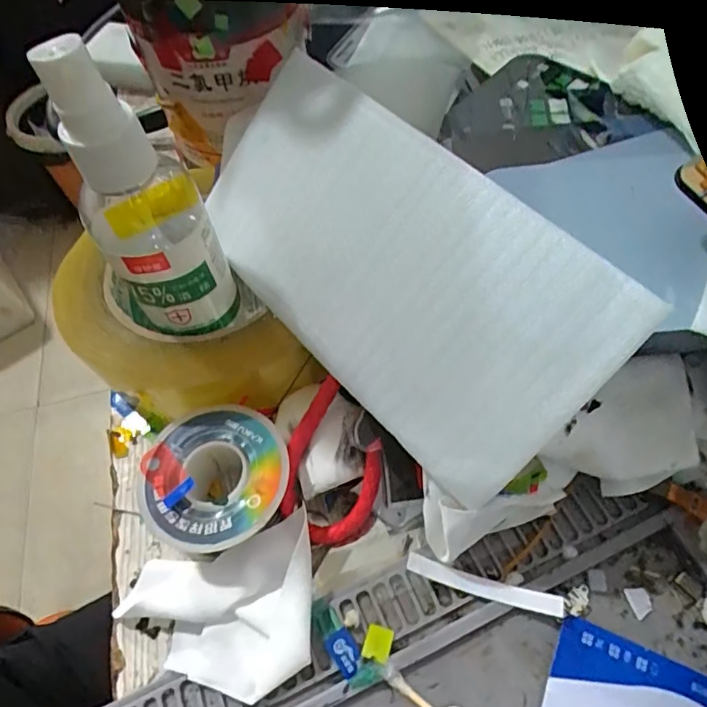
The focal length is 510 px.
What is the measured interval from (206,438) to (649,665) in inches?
6.57

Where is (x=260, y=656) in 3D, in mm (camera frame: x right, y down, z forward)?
(-31, 101, 171)

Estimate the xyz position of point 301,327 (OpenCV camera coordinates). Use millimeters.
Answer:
(-20, -10, 194)

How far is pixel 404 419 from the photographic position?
17.1 centimetres

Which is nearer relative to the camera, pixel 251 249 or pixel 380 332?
pixel 380 332

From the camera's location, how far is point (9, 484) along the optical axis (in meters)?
1.06

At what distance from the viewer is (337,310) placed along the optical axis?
0.19m

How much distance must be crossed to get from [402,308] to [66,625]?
0.41 metres

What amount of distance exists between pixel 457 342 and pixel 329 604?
102mm

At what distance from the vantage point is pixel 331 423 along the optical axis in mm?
199

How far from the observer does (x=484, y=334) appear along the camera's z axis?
16.0cm

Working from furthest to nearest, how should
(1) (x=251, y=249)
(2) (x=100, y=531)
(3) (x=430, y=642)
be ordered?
(2) (x=100, y=531) > (1) (x=251, y=249) > (3) (x=430, y=642)

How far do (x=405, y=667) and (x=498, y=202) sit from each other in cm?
15.5

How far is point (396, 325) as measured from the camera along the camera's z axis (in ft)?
0.57

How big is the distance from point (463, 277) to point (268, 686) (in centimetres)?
14.6

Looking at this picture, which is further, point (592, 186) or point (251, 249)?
point (251, 249)

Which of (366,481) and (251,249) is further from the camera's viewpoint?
(251,249)

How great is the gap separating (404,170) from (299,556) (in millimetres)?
140

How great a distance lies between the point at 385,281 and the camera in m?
0.18

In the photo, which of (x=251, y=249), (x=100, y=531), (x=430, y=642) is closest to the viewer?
(x=430, y=642)

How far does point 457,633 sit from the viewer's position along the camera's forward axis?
0.17 meters

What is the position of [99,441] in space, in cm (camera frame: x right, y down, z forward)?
(-53.1, 18.5, 107.2)

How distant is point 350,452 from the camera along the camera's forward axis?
19.4cm
